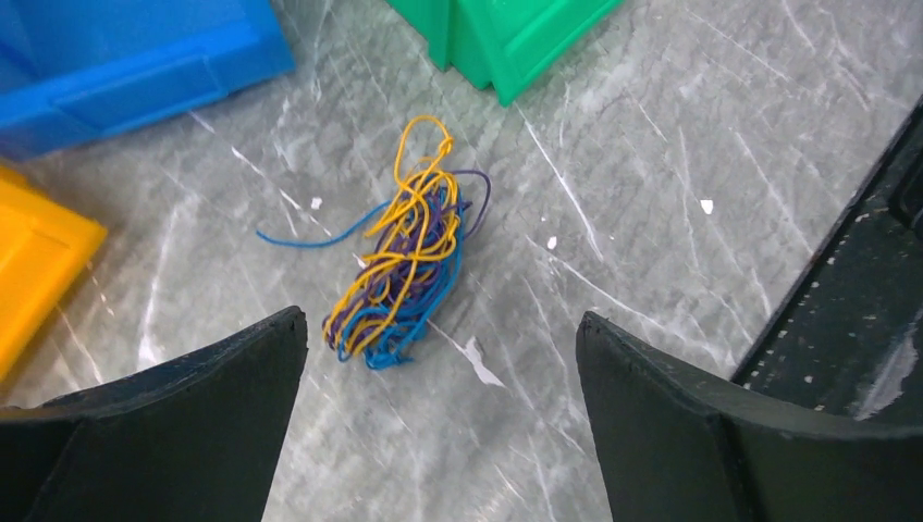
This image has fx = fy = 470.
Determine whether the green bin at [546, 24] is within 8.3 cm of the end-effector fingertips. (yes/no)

no

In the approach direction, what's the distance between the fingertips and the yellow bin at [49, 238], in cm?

about 6.6 cm

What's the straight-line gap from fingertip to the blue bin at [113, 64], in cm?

about 21.2 cm

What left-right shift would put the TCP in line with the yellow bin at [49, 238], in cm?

left by 19.0 cm

